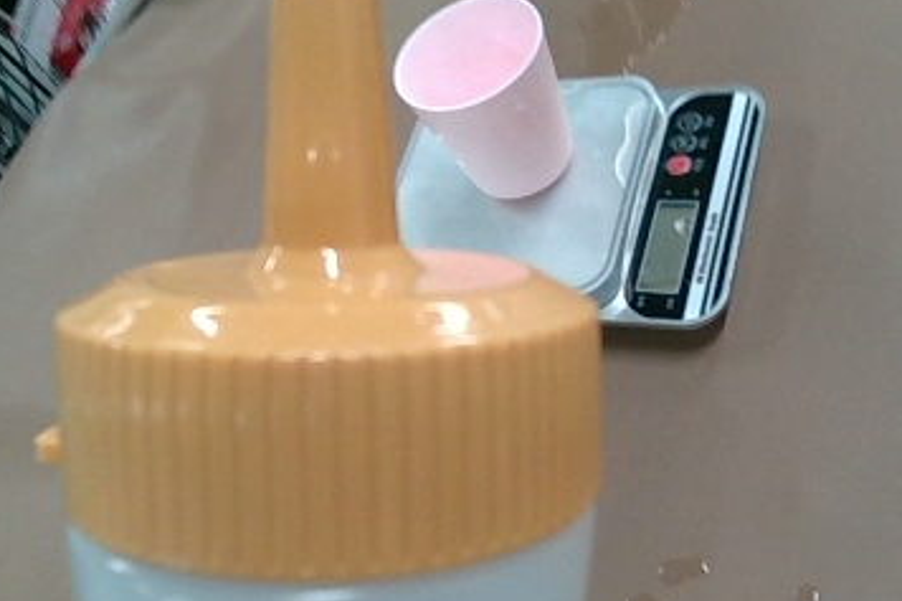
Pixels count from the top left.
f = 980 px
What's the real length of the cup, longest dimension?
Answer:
about 10.4 centimetres
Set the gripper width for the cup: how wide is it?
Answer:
about 6.4 centimetres
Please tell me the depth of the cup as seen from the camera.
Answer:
about 45.8 centimetres
